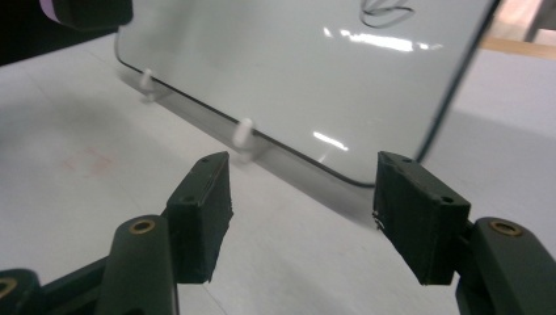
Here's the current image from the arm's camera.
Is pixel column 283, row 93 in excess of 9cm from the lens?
Yes.
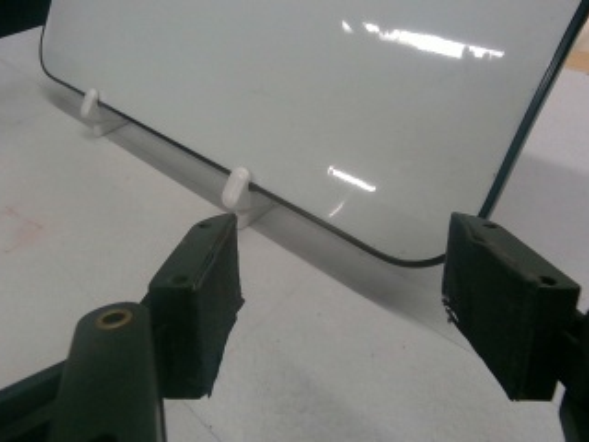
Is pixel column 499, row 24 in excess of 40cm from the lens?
No.
